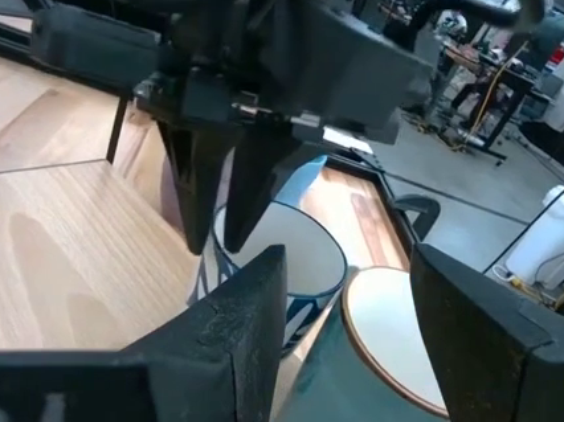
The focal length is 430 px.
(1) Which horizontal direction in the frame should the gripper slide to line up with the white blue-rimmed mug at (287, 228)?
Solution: left
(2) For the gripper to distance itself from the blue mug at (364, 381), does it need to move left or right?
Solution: left
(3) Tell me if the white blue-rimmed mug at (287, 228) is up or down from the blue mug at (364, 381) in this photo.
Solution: up
